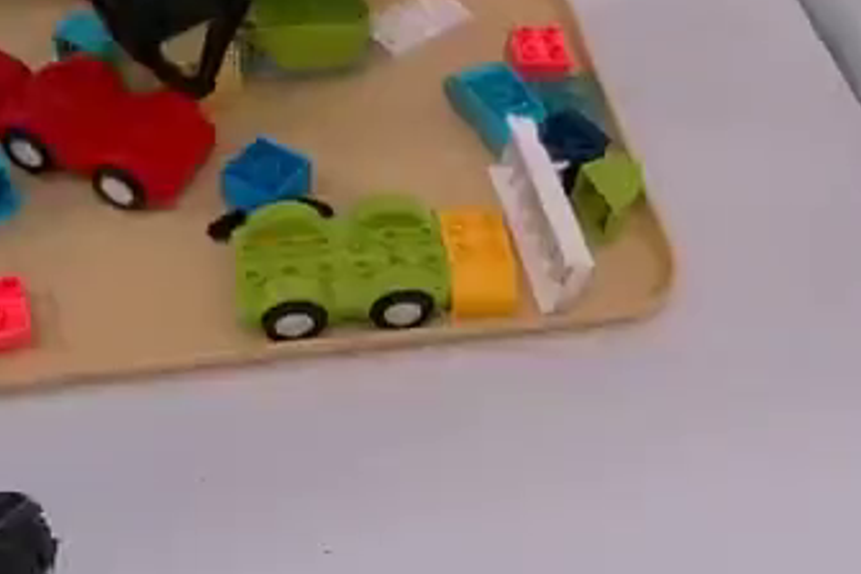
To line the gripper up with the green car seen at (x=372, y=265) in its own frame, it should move 7.2 cm left and 16.4 cm down.
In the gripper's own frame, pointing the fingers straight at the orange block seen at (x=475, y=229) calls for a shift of 2.7 cm left and 16.5 cm down.
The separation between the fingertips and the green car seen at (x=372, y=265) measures 37.1 cm.
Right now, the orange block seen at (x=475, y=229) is 39.6 cm from the gripper tips.
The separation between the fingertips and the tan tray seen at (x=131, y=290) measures 40.5 cm.
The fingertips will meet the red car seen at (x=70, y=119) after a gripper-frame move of 22.0 cm left, 11.1 cm down and 37.1 cm forward.
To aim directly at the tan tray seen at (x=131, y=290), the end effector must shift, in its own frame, down.
